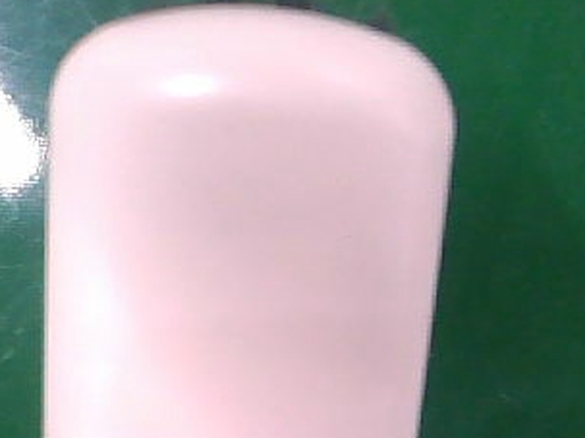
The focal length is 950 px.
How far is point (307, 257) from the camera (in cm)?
9.3
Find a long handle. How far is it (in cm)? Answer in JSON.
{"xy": [248, 157], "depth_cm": 9.0}
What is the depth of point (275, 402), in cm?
9.6
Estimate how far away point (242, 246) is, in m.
0.092
